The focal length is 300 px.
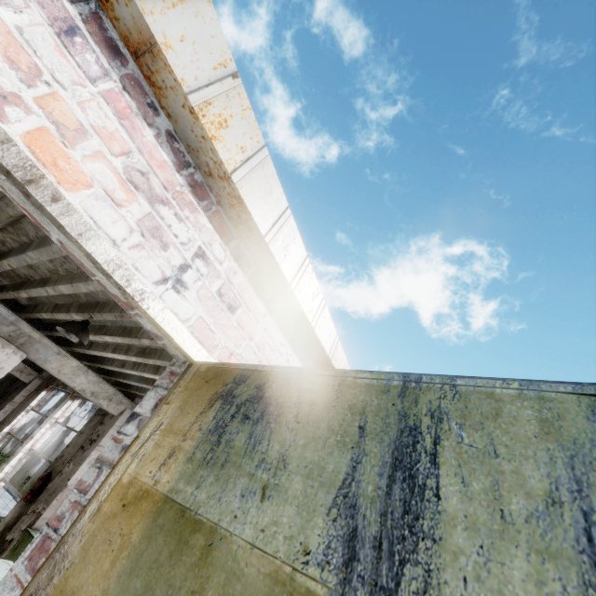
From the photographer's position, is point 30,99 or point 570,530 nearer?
point 570,530

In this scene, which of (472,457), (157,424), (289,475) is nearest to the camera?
(472,457)

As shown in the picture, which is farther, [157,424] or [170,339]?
[170,339]

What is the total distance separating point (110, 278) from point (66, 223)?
0.35 metres

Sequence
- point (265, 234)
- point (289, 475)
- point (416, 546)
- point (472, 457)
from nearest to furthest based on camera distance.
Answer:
point (416, 546), point (472, 457), point (289, 475), point (265, 234)

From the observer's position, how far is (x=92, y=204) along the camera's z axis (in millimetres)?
1628

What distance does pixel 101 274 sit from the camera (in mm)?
1722

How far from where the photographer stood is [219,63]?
2104 mm

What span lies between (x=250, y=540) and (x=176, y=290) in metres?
1.50

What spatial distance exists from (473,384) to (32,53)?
2448mm

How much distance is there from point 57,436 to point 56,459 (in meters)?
24.0

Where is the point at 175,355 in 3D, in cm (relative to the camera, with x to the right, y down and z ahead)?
(-94, 44, 229)

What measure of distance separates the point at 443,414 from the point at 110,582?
1.47 m

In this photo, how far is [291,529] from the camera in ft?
3.34

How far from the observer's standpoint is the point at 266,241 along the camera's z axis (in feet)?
8.18

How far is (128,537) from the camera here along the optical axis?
1.31 meters

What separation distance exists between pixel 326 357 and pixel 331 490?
2.37 meters

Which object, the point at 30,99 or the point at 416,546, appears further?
the point at 30,99

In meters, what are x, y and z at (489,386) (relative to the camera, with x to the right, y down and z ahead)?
(0.68, 0.31, 1.06)

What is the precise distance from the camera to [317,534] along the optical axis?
0.97m

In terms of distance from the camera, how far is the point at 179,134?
2.09 meters

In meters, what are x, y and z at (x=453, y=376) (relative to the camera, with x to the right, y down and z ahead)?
(0.60, 0.30, 1.14)

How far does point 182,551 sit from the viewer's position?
45.0 inches
